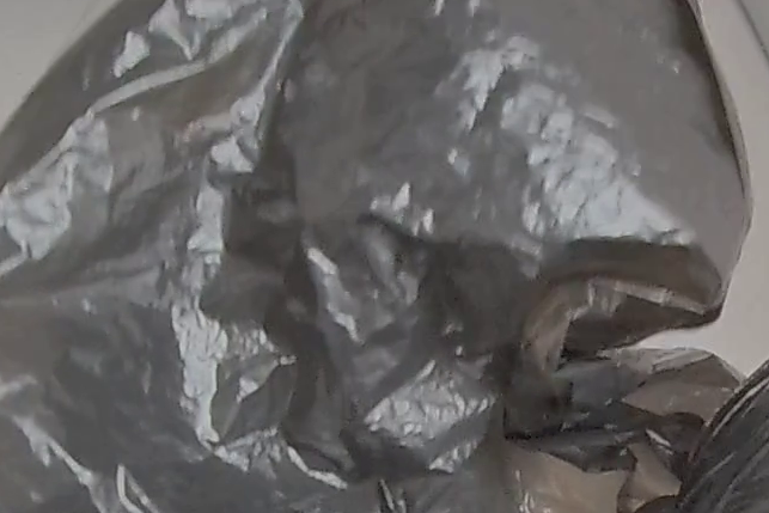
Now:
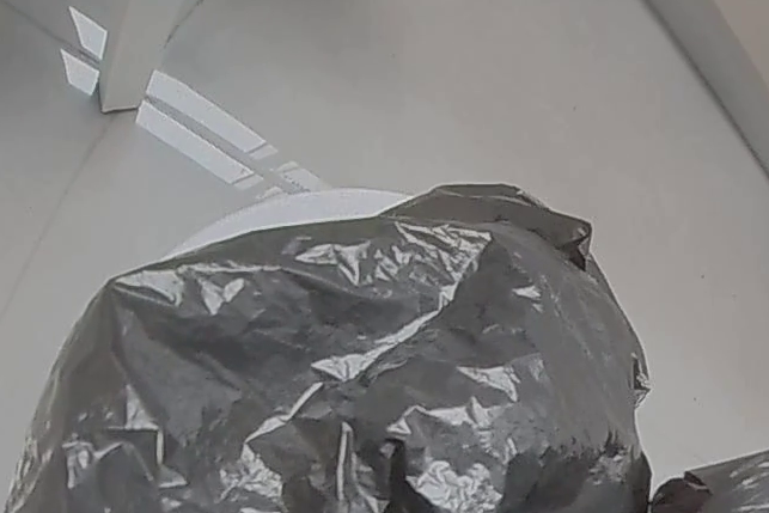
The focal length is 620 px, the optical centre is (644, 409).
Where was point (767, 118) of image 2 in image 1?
out of view
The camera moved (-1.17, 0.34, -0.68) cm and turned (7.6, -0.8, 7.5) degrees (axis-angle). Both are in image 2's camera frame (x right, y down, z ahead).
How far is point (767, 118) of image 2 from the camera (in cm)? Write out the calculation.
In image 1: out of view, so can't triangulate
Depth: about 81.1 cm
